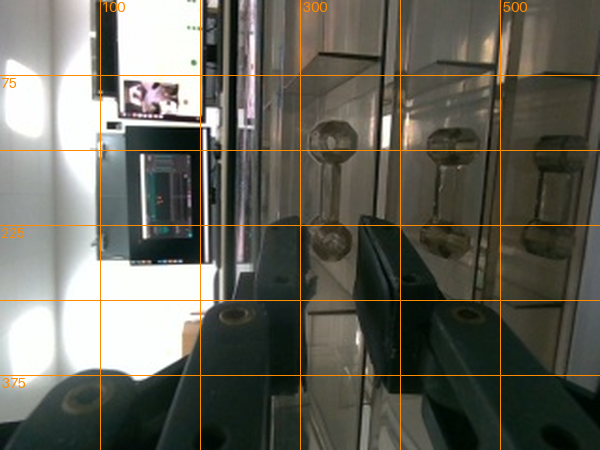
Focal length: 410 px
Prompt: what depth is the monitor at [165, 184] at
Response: The distance between the camera and the monitor at [165, 184] comes out to 1.37 m.

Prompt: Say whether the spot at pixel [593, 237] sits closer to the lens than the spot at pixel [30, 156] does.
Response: yes

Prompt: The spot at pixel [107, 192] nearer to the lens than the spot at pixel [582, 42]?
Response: no

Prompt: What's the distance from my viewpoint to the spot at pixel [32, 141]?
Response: The range from the camera to the spot at pixel [32, 141] is 2.55 m.

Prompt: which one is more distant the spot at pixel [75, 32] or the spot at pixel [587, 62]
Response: Seen from the camera, of the spot at pixel [75, 32] and the spot at pixel [587, 62] the further one is the spot at pixel [75, 32].

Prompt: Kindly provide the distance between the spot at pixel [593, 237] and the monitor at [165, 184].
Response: The real-world distance between the spot at pixel [593, 237] and the monitor at [165, 184] is approximately 1.36 m.

